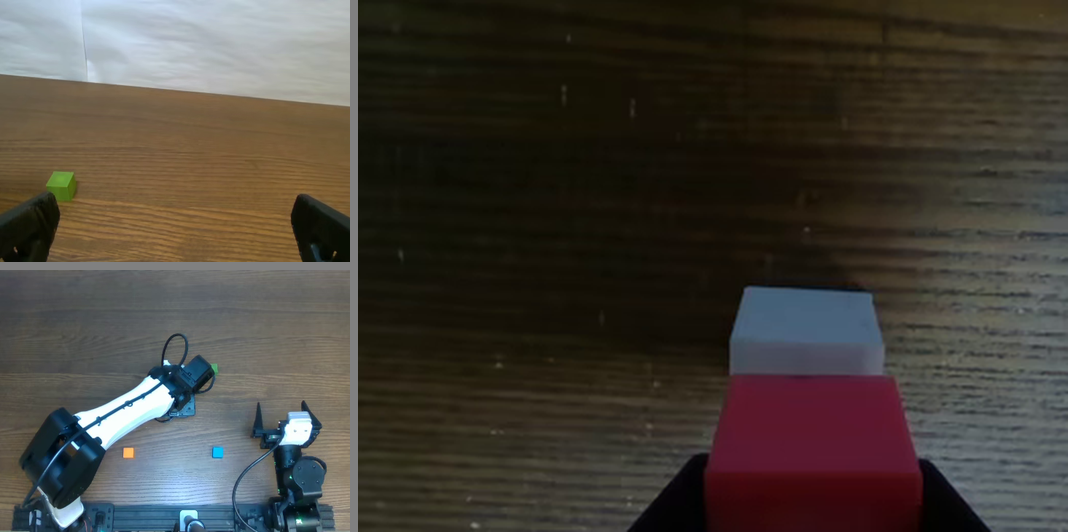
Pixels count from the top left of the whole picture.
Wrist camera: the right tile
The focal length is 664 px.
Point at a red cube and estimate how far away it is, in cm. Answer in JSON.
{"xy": [816, 512], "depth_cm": 7.8}
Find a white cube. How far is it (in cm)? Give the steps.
Location: (808, 329)
Edge pixels: (732, 330), (878, 330)
Span in pixels = 878 - 732 = 146 px
True span ≈ 2.6 cm
Distance = focal length × true span / span in pixels = 664 × 2.6 / 146 = 11.8 cm
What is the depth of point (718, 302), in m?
0.14
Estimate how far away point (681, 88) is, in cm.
12.4
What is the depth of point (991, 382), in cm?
14.0
